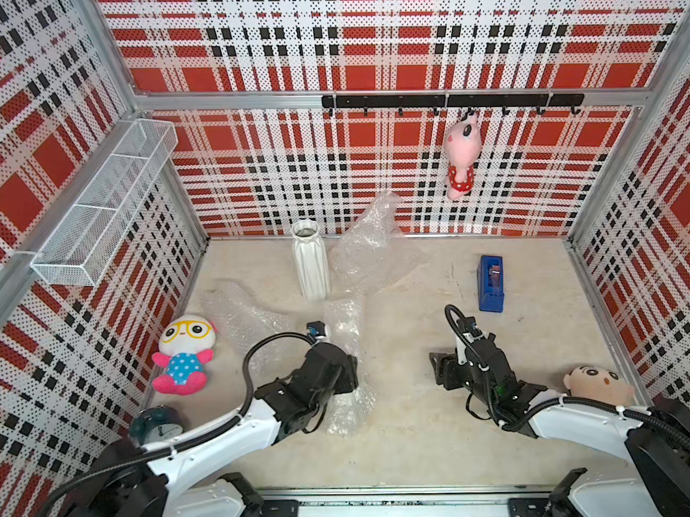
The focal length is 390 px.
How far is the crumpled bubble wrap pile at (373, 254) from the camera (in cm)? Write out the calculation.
Actual size ≈ 22.9 cm
Opposite edges: (354, 221), (392, 286)
Apparent size = √((392 − 354)² + (286 − 221)²) = 75 px
Distance = focal length × actual size ÷ apparent size = 390 × 22.9 ÷ 75 = 119.1 cm
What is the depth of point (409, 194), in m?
1.18
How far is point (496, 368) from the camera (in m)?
0.67
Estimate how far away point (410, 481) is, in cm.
80.2
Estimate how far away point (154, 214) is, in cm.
103.3
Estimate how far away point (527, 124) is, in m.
0.99
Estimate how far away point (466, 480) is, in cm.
80.9
